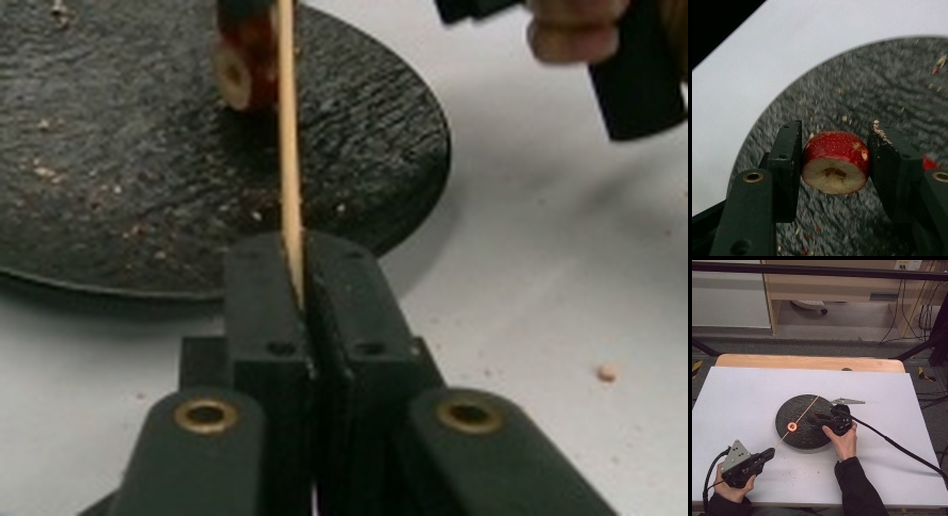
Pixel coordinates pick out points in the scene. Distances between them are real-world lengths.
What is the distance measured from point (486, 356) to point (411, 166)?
6.9 centimetres

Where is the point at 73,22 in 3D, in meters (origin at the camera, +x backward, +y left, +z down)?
(-0.297, 0.113, -0.099)

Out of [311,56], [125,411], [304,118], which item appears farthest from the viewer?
[311,56]

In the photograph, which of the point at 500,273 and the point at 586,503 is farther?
the point at 500,273

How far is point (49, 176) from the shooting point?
8.99 inches

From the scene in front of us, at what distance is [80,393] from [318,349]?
4.55 inches

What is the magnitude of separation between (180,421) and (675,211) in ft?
0.900

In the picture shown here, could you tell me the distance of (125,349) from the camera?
197 millimetres

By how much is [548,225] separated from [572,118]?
0.285 ft

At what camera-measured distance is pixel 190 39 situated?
1.014 ft

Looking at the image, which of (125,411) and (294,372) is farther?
(125,411)

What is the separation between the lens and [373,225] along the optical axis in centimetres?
22.9

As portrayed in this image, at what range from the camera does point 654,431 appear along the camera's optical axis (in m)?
0.217

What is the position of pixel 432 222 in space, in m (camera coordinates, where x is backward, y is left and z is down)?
(-0.269, -0.029, -0.013)

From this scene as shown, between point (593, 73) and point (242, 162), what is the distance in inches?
4.85

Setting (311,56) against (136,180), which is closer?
(136,180)

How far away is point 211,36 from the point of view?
313 mm

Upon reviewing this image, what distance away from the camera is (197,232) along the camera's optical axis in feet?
0.726

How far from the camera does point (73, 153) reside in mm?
242

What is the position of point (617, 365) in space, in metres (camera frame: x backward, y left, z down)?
(-0.234, -0.078, 0.031)

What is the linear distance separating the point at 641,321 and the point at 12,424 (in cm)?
19.1

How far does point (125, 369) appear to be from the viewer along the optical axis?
192mm

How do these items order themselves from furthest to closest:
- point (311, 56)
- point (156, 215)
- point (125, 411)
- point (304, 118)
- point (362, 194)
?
point (311, 56) → point (304, 118) → point (362, 194) → point (156, 215) → point (125, 411)
